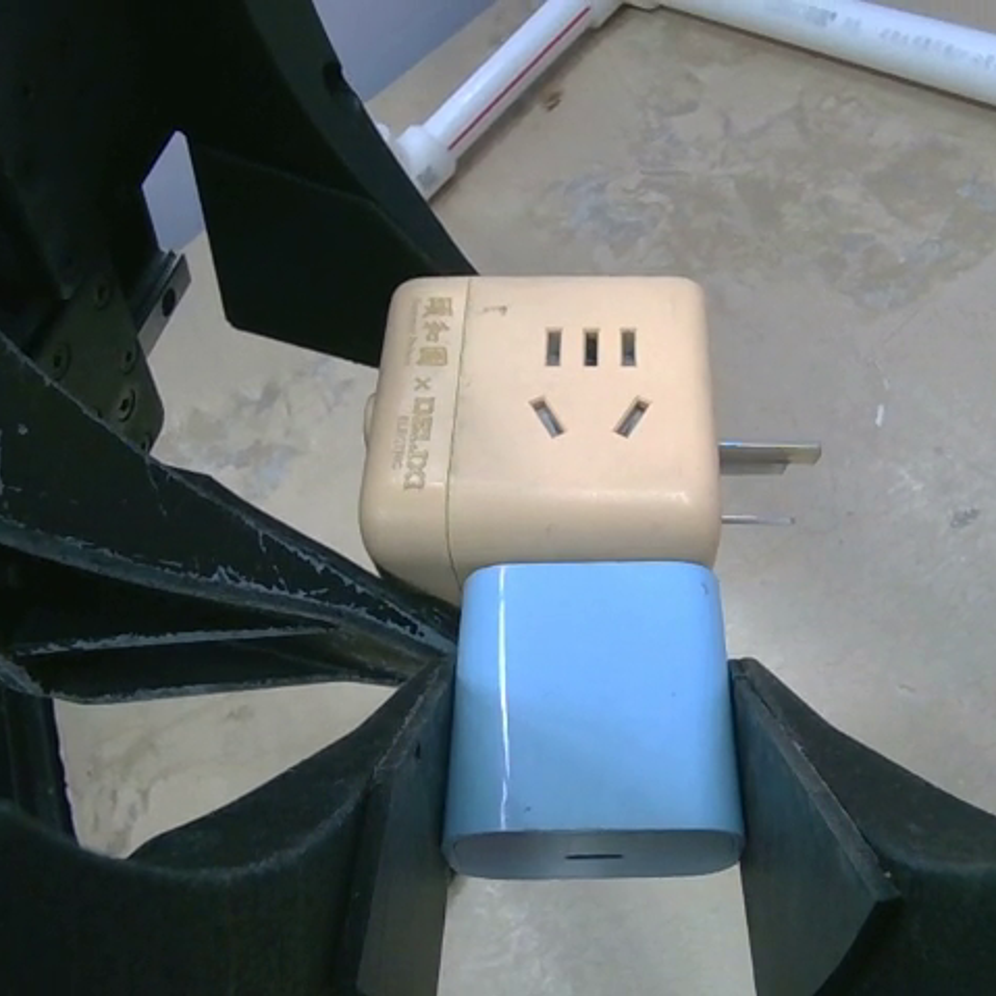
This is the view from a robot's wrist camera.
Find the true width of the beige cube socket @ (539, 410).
I'd put it at 6 centimeters.
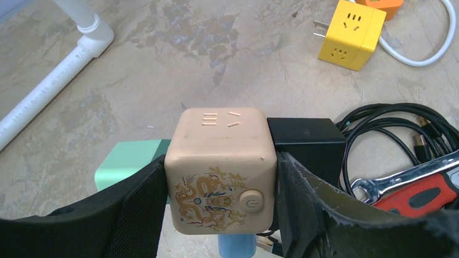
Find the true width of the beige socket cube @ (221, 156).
I'd put it at 5 centimeters.
